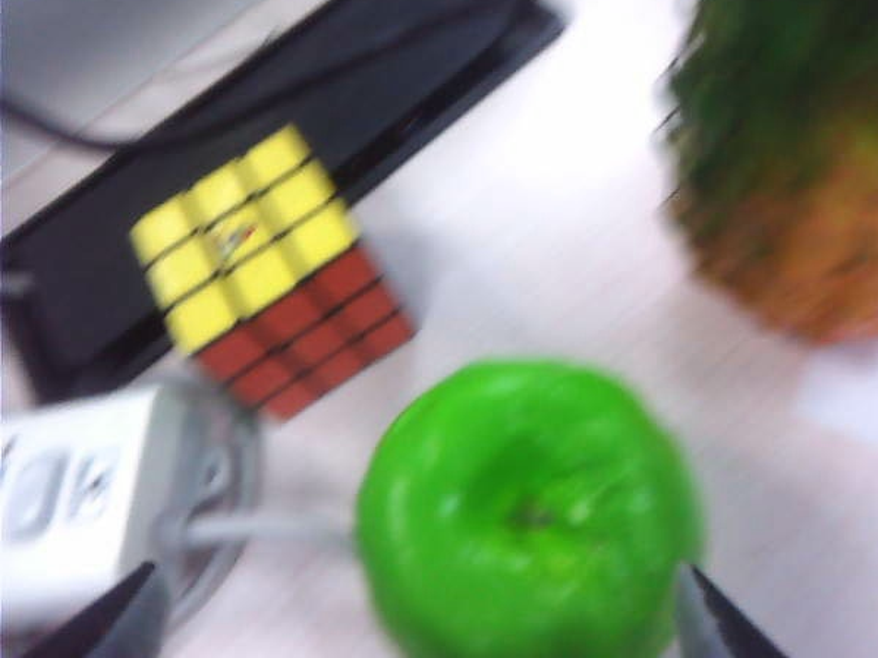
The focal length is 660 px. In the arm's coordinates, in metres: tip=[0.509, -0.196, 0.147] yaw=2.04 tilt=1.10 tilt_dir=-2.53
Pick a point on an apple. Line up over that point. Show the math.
Apple: at (529, 518)
Going straight down, the gripper lands at: (482, 614)
Gap right in the image ≈ 0.009 m
Gap up in the image ≈ 0.017 m
Image right, in the arm's axes = (cos(yaw), sin(yaw)) = (cos(2.04), sin(2.04)) = (-0.452, 0.892)
Image up, in the arm's axes = (-sin(yaw), cos(yaw)) = (-0.892, -0.452)
Move = gap right × image right + gap up × image up = 0.009 × (-0.452, 0.892) + 0.017 × (-0.892, -0.452) = (-0.019, 0.000) m
Goal = tip + move = (0.509, -0.196) + (-0.019, 0.000) = (0.490, -0.196) m
Distance to move = √((-0.019)² + 0.000²) = 0.019 m
Already lined up (within 0.02 m)? 0.019 < 0.02, so yes
